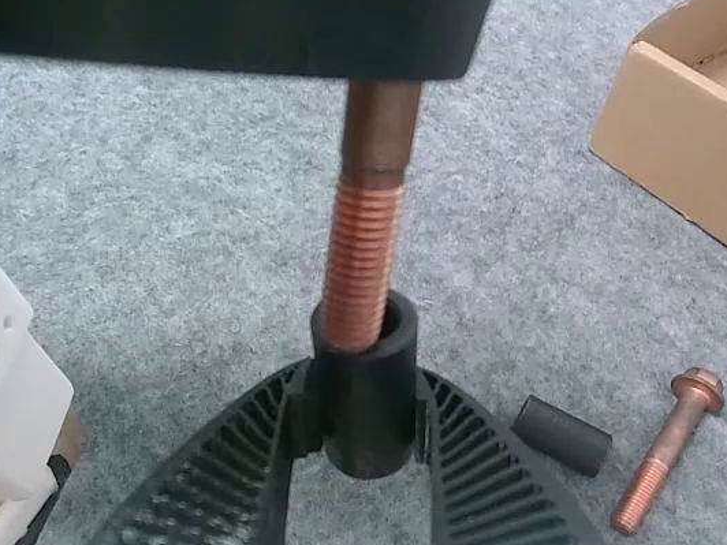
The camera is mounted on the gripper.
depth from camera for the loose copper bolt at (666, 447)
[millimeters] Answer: 229 mm.
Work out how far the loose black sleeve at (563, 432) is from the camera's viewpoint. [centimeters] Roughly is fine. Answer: 23 cm.
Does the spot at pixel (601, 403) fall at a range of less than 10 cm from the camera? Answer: No.
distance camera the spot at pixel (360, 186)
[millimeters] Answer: 94 mm.
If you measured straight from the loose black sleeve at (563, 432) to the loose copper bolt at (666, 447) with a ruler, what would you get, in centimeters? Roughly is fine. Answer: 4 cm.
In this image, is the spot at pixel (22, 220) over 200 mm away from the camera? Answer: Yes.
